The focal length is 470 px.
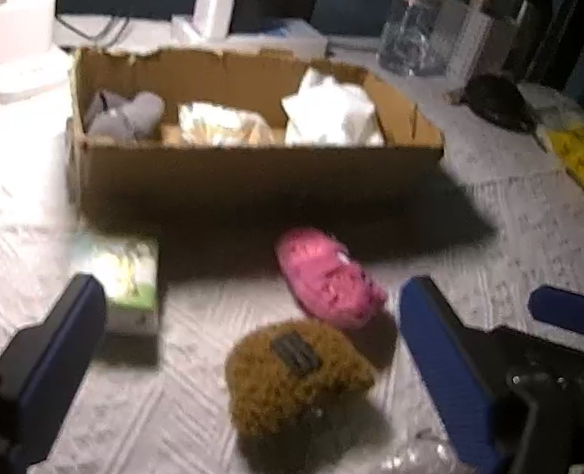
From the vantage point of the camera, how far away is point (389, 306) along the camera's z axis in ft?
0.984

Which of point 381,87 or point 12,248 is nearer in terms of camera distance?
point 12,248

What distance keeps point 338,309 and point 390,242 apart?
0.360 feet

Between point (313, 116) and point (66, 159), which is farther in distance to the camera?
point (313, 116)

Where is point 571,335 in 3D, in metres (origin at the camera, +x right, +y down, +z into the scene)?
(0.224, 0.087, 0.325)

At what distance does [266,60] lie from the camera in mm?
367

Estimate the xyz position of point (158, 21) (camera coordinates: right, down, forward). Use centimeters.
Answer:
(-16.4, -26.5, 51.8)

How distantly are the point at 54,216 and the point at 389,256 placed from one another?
0.753 feet

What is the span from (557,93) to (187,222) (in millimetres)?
631

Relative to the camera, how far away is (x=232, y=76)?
0.364 metres

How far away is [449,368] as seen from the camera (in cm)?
9.3

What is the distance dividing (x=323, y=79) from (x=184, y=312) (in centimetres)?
24.6

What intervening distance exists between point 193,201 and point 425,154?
0.171 m

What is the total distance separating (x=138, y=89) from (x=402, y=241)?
0.233 meters

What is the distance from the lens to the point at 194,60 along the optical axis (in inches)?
13.42

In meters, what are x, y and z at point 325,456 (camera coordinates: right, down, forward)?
(0.018, 0.109, 0.214)

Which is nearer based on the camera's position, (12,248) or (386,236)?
(12,248)

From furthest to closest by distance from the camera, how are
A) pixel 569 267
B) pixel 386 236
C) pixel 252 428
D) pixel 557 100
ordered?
pixel 557 100 > pixel 569 267 > pixel 386 236 > pixel 252 428

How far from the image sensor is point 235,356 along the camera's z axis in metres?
0.218

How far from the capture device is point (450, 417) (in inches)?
3.58

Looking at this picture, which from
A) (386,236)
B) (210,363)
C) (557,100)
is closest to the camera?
(210,363)

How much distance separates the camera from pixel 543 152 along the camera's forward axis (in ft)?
1.817

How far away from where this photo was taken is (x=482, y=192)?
43.8cm
